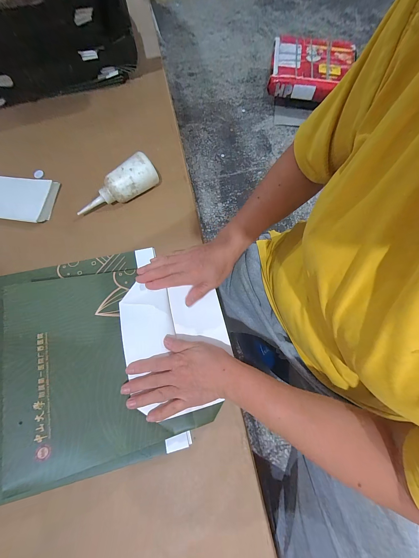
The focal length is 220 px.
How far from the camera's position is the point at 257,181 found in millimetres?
1321

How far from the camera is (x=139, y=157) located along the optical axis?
0.405 m

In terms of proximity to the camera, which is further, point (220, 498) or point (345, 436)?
point (220, 498)

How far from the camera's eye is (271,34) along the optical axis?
1797 millimetres

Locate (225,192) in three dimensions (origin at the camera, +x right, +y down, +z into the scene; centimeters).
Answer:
(9.3, -50.9, 129.4)

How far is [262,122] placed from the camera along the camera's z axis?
1467mm

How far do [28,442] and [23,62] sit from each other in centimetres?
68.4

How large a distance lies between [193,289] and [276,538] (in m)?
0.426

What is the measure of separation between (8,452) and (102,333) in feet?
0.549

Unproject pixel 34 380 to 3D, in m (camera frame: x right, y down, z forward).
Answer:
(-0.239, 0.138, 0.300)

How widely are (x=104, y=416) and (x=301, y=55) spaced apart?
2002 millimetres

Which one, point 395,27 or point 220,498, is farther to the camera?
point 220,498

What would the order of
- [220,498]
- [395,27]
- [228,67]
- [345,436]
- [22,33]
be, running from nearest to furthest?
[395,27] < [345,436] < [220,498] < [22,33] < [228,67]

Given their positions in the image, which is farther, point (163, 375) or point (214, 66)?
point (214, 66)

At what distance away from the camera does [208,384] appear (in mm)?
314

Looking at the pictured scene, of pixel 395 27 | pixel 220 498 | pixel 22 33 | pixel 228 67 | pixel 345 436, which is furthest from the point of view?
pixel 228 67

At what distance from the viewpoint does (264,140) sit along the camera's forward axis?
4.662 ft

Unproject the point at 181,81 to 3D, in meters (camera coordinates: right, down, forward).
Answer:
(-0.196, -1.389, 1.545)

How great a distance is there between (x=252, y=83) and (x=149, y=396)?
2068mm

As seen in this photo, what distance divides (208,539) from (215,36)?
2676 mm

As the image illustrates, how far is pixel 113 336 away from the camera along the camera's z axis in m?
0.351

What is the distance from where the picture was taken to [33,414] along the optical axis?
11.30 inches

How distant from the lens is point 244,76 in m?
1.616
